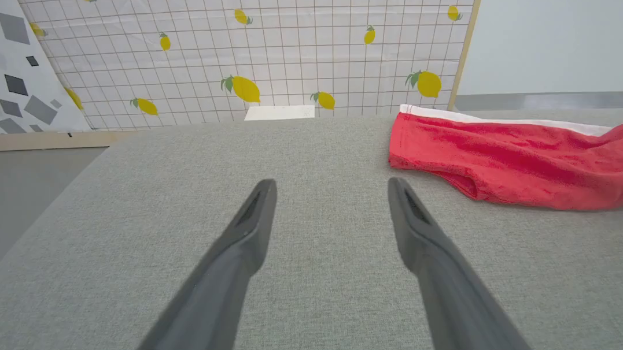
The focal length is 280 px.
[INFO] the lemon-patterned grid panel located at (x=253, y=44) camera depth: 817 millimetres.
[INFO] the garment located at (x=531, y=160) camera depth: 272 millimetres.
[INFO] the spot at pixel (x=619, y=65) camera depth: 1008 millimetres.
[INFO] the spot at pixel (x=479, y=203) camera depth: 265 millimetres.
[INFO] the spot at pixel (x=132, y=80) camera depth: 892 millimetres.
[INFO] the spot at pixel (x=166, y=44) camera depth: 817 millimetres.
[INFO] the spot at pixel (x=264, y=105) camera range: 943 millimetres.
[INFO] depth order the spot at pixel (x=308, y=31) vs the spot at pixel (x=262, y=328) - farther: The spot at pixel (x=308, y=31).
